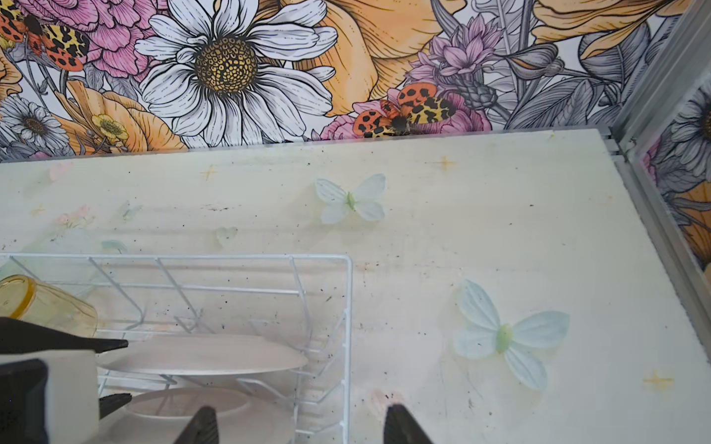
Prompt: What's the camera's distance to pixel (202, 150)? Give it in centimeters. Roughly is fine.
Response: Depth: 58 cm.

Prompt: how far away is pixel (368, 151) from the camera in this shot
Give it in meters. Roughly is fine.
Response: Depth: 0.54 m.

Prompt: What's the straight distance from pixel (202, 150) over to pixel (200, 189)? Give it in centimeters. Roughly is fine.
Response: Straight line: 10 cm.

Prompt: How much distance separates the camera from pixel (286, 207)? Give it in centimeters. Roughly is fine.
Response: Somewhere near 49 cm.

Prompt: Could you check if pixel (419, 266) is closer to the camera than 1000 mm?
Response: Yes.

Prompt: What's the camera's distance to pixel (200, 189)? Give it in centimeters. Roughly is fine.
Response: That's 52 cm.

